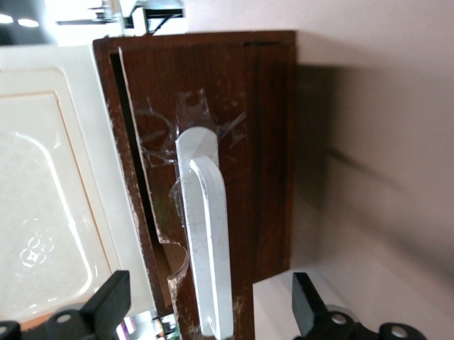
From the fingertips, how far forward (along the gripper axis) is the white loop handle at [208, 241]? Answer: 3.5 centimeters
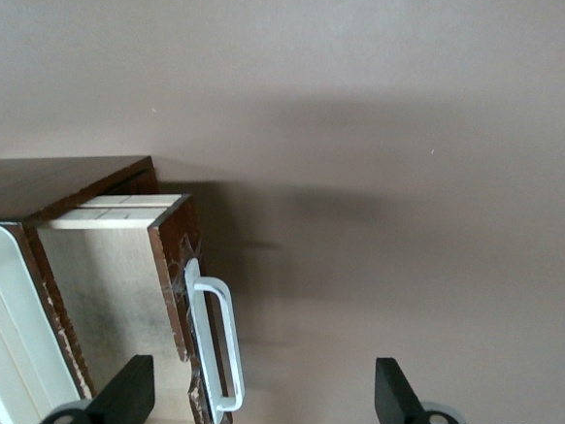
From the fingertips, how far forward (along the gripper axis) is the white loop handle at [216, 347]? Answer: 24.4 centimeters
